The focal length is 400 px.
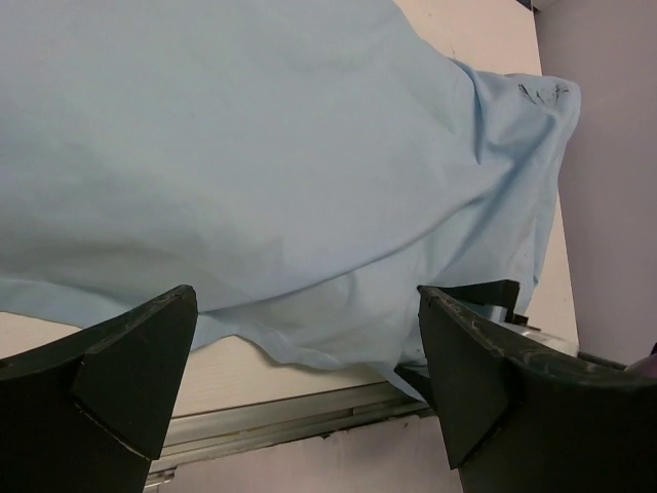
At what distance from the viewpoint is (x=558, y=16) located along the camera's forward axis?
0.822 metres

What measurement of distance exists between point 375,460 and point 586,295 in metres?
0.568

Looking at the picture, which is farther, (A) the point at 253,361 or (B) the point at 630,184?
(B) the point at 630,184

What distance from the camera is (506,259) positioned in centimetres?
41.8

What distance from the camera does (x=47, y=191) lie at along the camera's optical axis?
24.1cm

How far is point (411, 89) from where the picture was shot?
43.3cm

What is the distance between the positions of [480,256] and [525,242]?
0.060 m

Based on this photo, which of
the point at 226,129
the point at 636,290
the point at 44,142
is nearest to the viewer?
the point at 44,142

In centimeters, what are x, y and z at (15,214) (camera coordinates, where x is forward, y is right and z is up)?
(23.8, -18.2, 2.2)

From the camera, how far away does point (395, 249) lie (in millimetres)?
381

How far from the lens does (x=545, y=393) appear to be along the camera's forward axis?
0.065 m

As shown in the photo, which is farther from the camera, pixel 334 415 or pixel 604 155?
pixel 604 155

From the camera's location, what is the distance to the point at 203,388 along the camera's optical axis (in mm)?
344

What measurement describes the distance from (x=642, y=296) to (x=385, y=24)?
63.9cm

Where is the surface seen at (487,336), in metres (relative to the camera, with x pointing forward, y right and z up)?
(0.094, 0.039, -0.020)

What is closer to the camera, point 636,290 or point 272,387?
point 272,387

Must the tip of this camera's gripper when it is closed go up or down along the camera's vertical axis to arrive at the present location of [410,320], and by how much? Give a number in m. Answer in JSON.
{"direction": "down", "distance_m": 0.049}

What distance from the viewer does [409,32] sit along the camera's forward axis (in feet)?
1.373

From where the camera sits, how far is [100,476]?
88 mm

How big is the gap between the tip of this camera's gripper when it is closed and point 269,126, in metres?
0.213

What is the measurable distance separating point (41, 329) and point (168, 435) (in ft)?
0.417

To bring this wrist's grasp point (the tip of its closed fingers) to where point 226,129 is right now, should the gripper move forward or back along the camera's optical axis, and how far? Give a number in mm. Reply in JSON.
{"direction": "forward", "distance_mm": 153}

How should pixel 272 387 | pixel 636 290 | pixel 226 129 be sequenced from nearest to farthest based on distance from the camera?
pixel 226 129, pixel 272 387, pixel 636 290

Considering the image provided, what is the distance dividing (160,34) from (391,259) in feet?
0.854

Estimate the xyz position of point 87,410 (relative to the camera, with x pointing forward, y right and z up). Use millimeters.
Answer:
(82, -48, -33)

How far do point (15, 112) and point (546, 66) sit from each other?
93.9 centimetres

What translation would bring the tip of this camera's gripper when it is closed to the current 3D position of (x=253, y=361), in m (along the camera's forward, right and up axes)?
(0.223, -0.057, -0.085)
